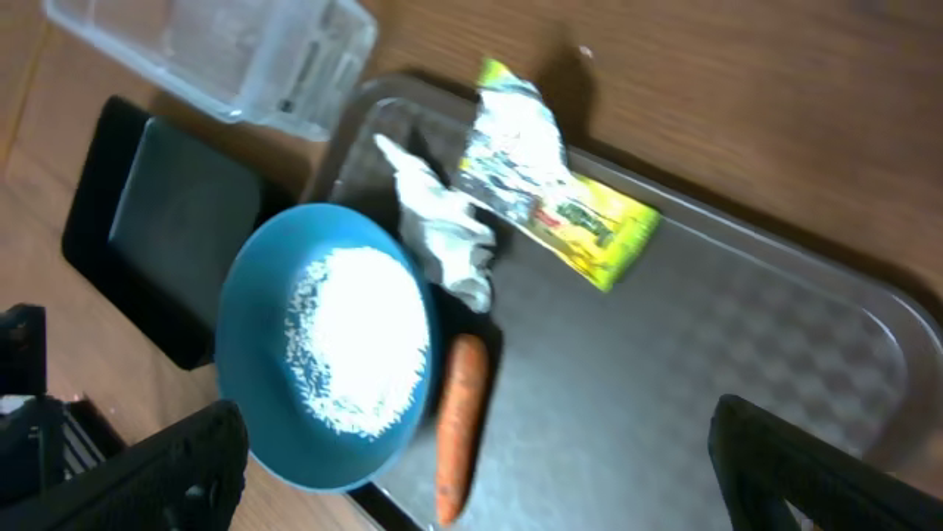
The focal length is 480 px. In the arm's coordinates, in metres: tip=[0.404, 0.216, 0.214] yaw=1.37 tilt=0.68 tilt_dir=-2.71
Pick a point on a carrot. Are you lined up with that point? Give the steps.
Carrot: pixel (466, 370)
Where the gripper would land, going straight down: (623, 353)
Error right in the image: about -0.094 m
Error up in the image: about -0.012 m
Image right, in the arm's axes = (cos(yaw), sin(yaw)) = (cos(1.37), sin(1.37)) = (0.199, 0.980)
Image up, in the arm's axes = (-sin(yaw), cos(yaw)) = (-0.980, 0.199)
Move = error right * image right + error up * image up = -0.094 * (0.199, 0.980) + (-0.012) * (-0.980, 0.199) = (-0.007, -0.095) m
Goal = tip + move = (0.404, 0.216) + (-0.007, -0.095) = (0.397, 0.121) m
Length of the move = sqrt((-0.007)^2 + (-0.095)^2) = 0.095 m
Lined up (within 0.02 m)? 0.095 >= 0.02, so no
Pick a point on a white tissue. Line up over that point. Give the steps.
White tissue: pixel (447, 236)
Where the gripper would land, going straight down: (623, 353)
Error right in the image: about -0.106 m
Error up in the image: about 0.075 m
Image right, in the arm's axes = (cos(yaw), sin(yaw)) = (cos(1.37), sin(1.37)) = (0.199, 0.980)
Image up, in the arm's axes = (-sin(yaw), cos(yaw)) = (-0.980, 0.199)
Move = error right * image right + error up * image up = -0.106 * (0.199, 0.980) + 0.075 * (-0.980, 0.199) = (-0.095, -0.089) m
Goal = tip + move = (0.404, 0.216) + (-0.095, -0.089) = (0.309, 0.127) m
Length of the move = sqrt((-0.095)^2 + (-0.089)^2) = 0.130 m
Lined up before the move (within 0.02 m)? 0.130 >= 0.02, so no
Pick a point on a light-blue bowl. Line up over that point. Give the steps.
Light-blue bowl: pixel (326, 462)
Where the gripper would land, going straight down: (623, 353)
Error right in the image: about -0.212 m
Error up in the image: about -0.087 m
Image right, in the arm's axes = (cos(yaw), sin(yaw)) = (cos(1.37), sin(1.37)) = (0.199, 0.980)
Image up, in the arm's axes = (-sin(yaw), cos(yaw)) = (-0.980, 0.199)
Move = error right * image right + error up * image up = -0.212 * (0.199, 0.980) + (-0.087) * (-0.980, 0.199) = (0.043, -0.225) m
Goal = tip + move = (0.404, 0.216) + (0.043, -0.225) = (0.447, -0.009) m
Length of the move = sqrt(0.043^2 + (-0.225)^2) = 0.229 m
Lined up before the move (within 0.02 m)? 0.229 >= 0.02, so no
